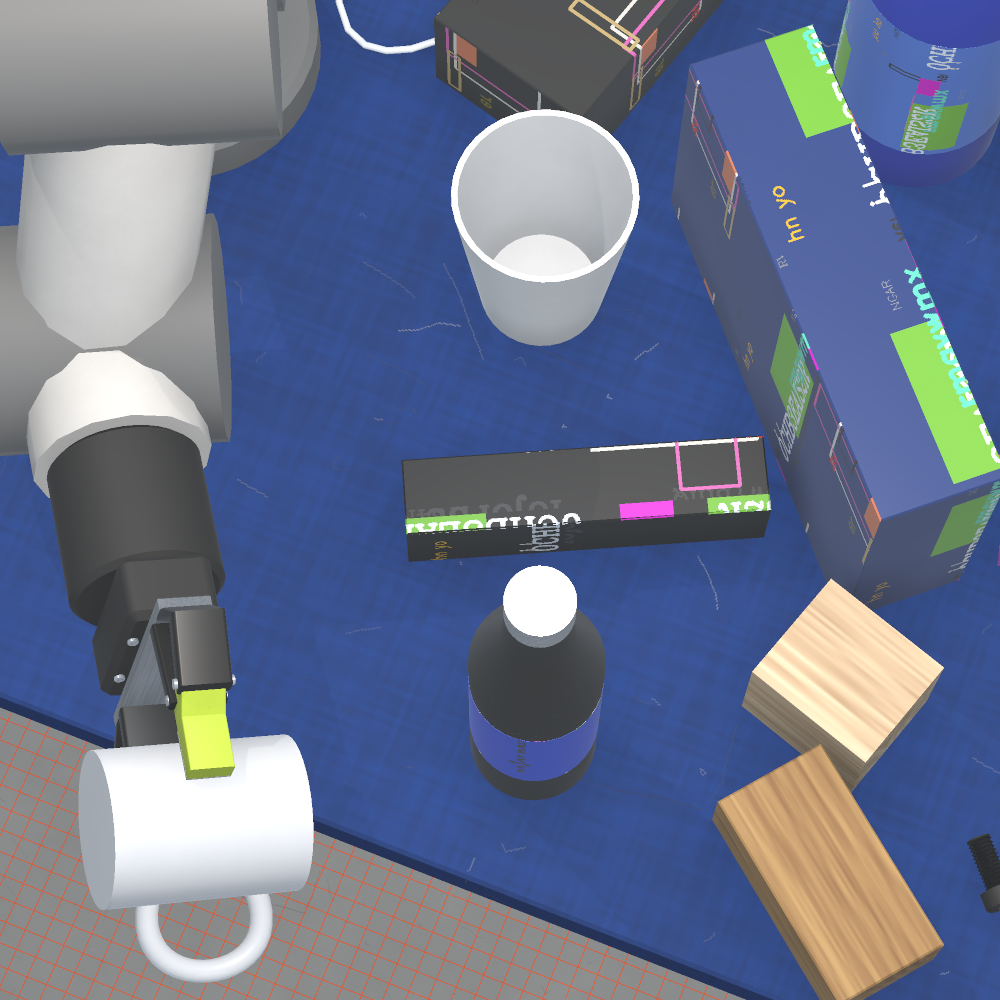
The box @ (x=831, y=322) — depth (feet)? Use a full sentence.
The camera's distance to the box @ (x=831, y=322) comes out to 4.5 ft.
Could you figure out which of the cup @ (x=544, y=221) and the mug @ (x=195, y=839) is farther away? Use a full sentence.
Looking at the cup @ (x=544, y=221) and the mug @ (x=195, y=839), the one further back is the cup.
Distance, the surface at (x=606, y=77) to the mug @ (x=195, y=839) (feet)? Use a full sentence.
The vector from the surface at (x=606, y=77) to the mug @ (x=195, y=839) has a length of 1.5 ft.
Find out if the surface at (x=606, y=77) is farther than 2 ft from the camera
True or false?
True
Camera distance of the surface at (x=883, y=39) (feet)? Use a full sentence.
The surface at (x=883, y=39) has a depth from the camera of 4.7 ft.
